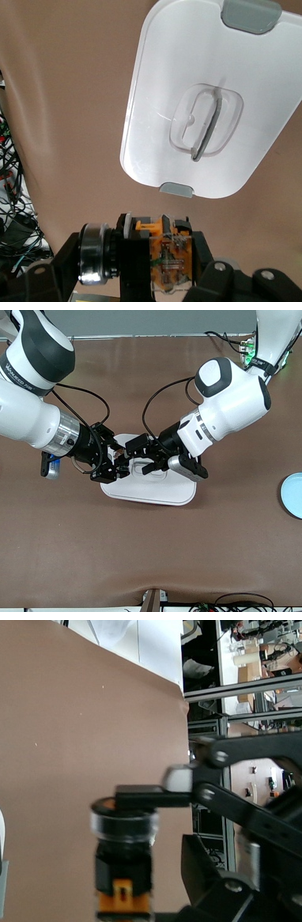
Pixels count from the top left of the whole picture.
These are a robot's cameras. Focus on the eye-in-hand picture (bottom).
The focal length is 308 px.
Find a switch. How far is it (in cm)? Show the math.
Pixel: (122, 858)
Endpoints: (95, 859), (152, 859)
Apparent span = 152 - 95 = 57 px
Real span ≈ 4.1 cm
Depth = focal length * real span / apparent span = 308 * 4.1 / 57 = 22.2 cm
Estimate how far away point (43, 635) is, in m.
0.68
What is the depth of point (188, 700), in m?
1.35
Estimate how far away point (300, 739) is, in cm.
21.5
